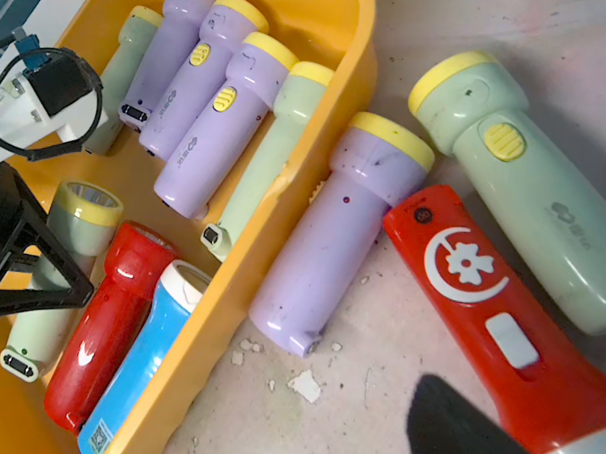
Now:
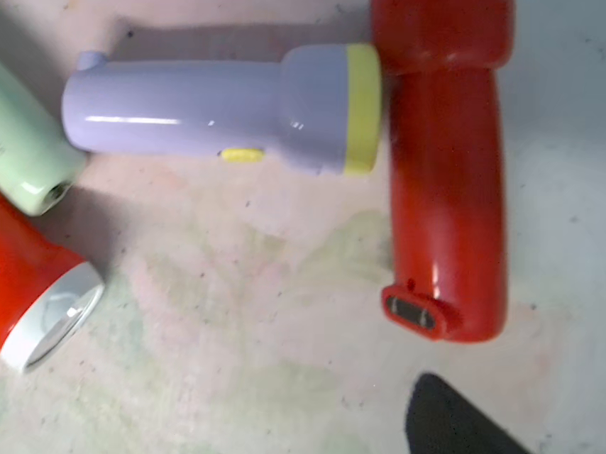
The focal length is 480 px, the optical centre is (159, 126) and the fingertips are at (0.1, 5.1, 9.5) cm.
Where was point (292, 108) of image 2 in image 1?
out of view
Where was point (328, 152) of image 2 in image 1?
out of view
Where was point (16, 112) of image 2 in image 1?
[602, 217]
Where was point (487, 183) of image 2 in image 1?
out of view
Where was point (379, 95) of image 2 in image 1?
out of view
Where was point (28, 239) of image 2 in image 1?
[574, 354]
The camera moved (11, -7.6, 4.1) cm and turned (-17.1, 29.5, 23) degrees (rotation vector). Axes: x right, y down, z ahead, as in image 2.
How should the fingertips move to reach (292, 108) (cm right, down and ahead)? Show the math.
Match in image 1: out of view, so can't triangulate
Depth by eye ≈ 17.5 cm
Right of the camera = (x − centre x) × depth ÷ focal length = (292 − 159) × 17.5 ÷ 480 = 4.8 cm
Down from the camera = (y − centre y) × depth ÷ focal length = (108 − 126) × 17.5 ÷ 480 = -0.7 cm
Offset = (right, down, depth) − fingertips = (4.8, -0.7, 17.5) − (0.1, 5.1, 9.5) = (4.7, -5.8, 8.0) cm
Would the fingertips close on that exact spot? no
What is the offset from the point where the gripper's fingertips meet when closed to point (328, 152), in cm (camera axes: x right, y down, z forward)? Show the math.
Match in image 1: out of view, so can't triangulate
Depth by eye ≈ 17.5 cm
Right of the camera = (x − centre x) × depth ÷ focal length = (328 − 159) × 17.5 ÷ 480 = 6.2 cm
Down from the camera = (y − centre y) × depth ÷ focal length = (152 − 126) × 17.5 ÷ 480 = 0.9 cm
Offset = (right, down, depth) − fingertips = (6.2, 0.9, 17.5) − (0.1, 5.1, 9.5) = (6.1, -4.2, 8.0) cm
Would the fingertips close on that exact spot? no
